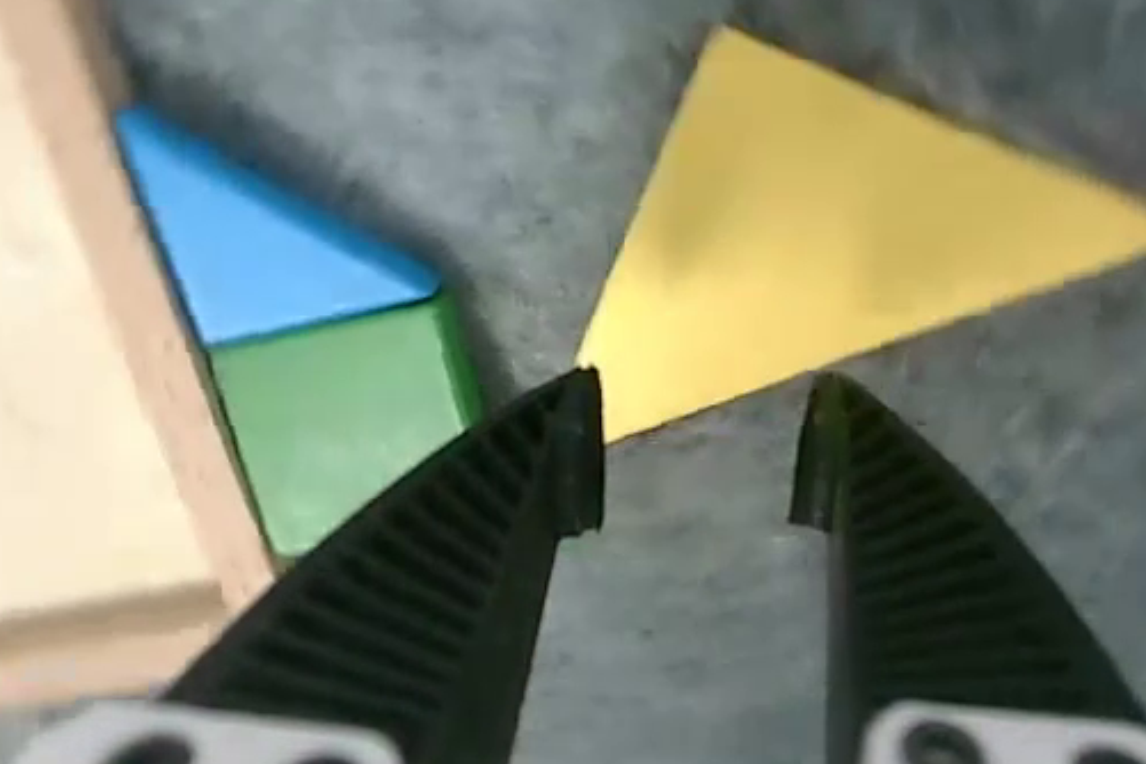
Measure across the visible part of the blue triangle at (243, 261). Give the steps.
Physical size ≈ 2.5 cm
Edges: (201, 336), (283, 191)
Size in pixels = √((283 − 201)² + (336 − 191)²) = 167 px
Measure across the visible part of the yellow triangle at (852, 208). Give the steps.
Physical size ≈ 4.2 cm
Edges: (801, 60), (897, 336)
Size in pixels = √((897 − 801)² + (336 − 60)²) = 292 px
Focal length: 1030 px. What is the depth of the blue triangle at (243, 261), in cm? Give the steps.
Depth = focal length × physical size ÷ size in pixels = 1030 × 2.5 ÷ 167 = 15.4 cm
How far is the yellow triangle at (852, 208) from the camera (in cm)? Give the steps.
Depth = focal length × physical size ÷ size in pixels = 1030 × 4.2 ÷ 292 = 14.8 cm
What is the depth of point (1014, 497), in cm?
16.0
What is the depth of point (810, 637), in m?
0.17
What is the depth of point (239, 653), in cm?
8.1
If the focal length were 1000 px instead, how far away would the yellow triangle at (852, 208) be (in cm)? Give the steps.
Depth = focal length × physical size ÷ size in pixels = 1000 × 4.2 ÷ 292 = 14.4 cm
